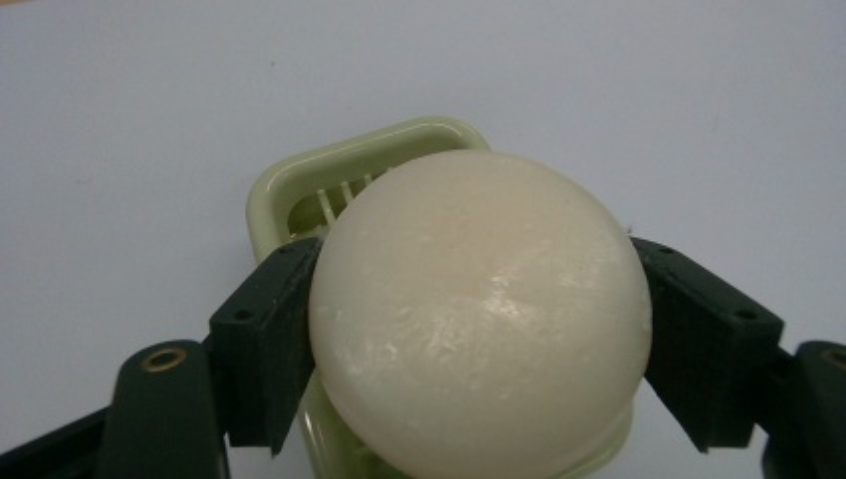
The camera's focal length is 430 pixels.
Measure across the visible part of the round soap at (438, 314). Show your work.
Actual size ≈ 5.7 cm
Edge pixels: (310, 314), (649, 314)
Apparent size = 649 − 310 = 339 px
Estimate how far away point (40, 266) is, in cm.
16.2
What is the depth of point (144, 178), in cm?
18.0
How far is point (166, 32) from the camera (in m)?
0.22
